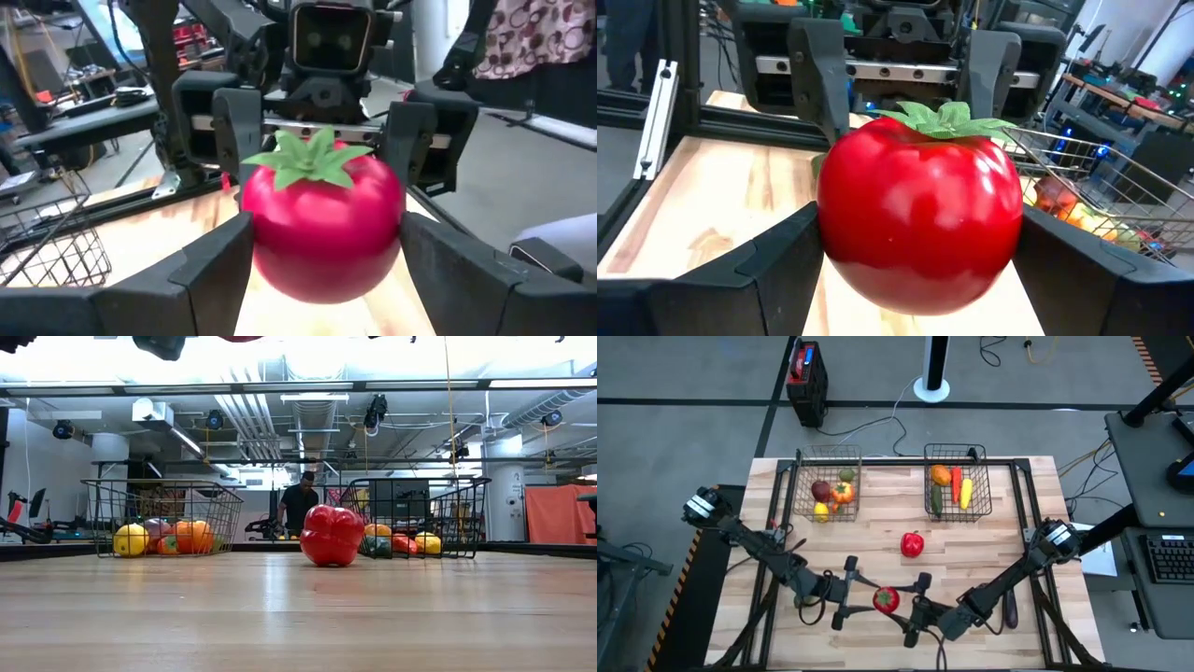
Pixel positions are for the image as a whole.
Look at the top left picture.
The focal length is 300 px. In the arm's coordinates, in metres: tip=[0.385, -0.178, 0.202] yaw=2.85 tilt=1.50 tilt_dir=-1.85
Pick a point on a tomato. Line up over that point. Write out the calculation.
Tomato: at (323, 220)
Where the gripper would land: (329, 223)
Gap right in the picture ≈ -0.002 m
Gap up in the picture ≈ -0.009 m
Picture right, in the arm's axes = (cos(yaw), sin(yaw)) = (cos(2.85), sin(2.85)) = (-0.958, 0.287)
Picture up, in the arm's axes = (-sin(yaw), cos(yaw)) = (-0.287, -0.958)
Move = gap right * picture right + gap up * picture up = -0.002 * (-0.958, 0.287) + (-0.009) * (-0.287, -0.958) = (0.004, 0.008) m
New position = tip + move = (0.385, -0.178) + (0.004, 0.008) = (0.389, -0.170) m
Length of the move = sqrt(0.004^2 + 0.008^2) = 0.009 m
Lined up already (within 0.02 m)? 0.009 < 0.02, so yes
